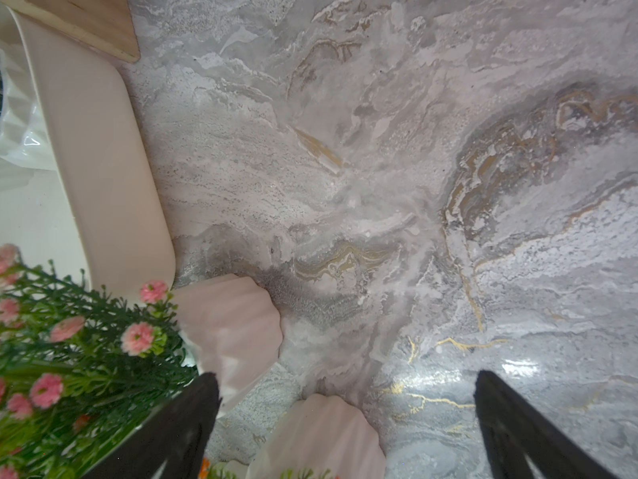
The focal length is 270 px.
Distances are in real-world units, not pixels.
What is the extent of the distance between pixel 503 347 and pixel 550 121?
0.439 ft

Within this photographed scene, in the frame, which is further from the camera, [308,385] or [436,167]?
[308,385]

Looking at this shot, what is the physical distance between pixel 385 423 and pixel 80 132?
31.1 centimetres

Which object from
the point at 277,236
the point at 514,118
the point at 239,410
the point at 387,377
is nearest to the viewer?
the point at 514,118

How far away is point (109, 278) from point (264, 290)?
0.356ft

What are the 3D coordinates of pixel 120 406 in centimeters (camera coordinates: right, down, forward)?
(-9.7, 7.6, 14.3)

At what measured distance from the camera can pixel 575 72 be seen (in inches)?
5.48

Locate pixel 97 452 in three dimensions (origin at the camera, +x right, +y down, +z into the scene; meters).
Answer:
(-0.100, 0.090, 0.133)

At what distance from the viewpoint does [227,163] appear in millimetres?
242

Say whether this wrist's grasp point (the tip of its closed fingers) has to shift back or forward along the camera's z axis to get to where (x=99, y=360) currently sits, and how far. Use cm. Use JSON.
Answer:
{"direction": "forward", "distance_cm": 3.4}

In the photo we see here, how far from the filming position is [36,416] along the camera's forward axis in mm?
113

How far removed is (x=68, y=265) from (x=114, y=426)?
28.1 cm

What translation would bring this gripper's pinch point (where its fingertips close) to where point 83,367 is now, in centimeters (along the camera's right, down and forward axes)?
(-10.8, 0.1, 2.8)

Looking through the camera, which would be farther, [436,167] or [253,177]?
[253,177]

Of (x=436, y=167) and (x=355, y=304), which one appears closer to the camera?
(x=436, y=167)

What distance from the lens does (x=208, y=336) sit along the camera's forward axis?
17.4cm

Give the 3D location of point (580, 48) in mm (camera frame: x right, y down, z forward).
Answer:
(149, -101, 137)

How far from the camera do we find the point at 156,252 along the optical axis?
249mm

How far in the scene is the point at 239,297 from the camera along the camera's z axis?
0.209m

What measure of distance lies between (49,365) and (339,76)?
0.700 feet

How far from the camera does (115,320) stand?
132mm

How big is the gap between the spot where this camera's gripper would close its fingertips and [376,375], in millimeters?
125

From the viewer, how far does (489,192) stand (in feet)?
0.533

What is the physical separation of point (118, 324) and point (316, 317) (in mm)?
128

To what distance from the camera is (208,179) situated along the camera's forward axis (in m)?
0.252

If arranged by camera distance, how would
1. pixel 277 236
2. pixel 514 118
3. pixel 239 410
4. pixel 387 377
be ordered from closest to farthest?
1. pixel 514 118
2. pixel 387 377
3. pixel 277 236
4. pixel 239 410

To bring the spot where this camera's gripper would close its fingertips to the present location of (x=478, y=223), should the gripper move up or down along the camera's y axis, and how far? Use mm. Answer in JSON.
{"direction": "up", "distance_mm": 59}
